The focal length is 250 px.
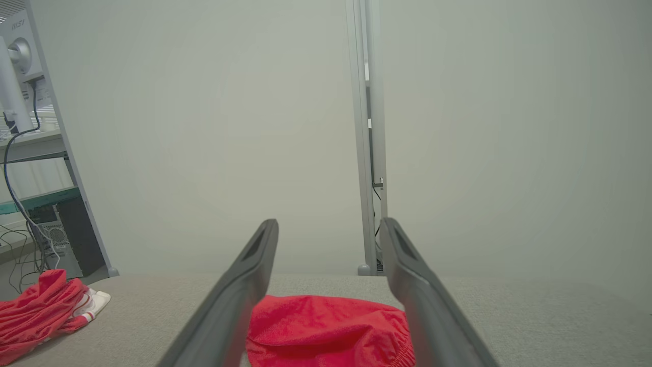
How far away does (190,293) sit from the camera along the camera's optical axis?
445 millimetres

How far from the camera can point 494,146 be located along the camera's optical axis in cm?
58.9

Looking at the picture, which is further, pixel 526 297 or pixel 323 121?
pixel 323 121

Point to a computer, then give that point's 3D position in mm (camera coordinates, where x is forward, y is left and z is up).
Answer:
(55, 239), at (1097, 1229, -266)

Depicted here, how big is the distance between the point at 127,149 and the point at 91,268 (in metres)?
1.062

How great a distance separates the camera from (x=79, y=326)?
365mm

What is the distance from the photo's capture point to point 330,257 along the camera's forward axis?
733mm

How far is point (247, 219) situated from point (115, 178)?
1.512 ft

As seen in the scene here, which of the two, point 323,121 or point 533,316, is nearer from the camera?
point 533,316

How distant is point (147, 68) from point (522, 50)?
3.093 feet

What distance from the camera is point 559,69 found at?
0.527 metres

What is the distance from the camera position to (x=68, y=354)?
0.317 metres

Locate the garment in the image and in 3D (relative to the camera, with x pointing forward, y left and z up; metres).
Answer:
(326, 326), at (0.253, -0.001, -0.147)

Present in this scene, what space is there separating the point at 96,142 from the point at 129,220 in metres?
0.269

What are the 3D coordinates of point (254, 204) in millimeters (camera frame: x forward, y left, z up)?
(736, 205, -66)

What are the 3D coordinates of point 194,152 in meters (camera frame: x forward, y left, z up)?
(0.733, 0.382, 0.084)

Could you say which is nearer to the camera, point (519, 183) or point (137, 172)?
point (519, 183)

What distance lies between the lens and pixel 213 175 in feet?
2.423

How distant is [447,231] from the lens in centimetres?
65.6
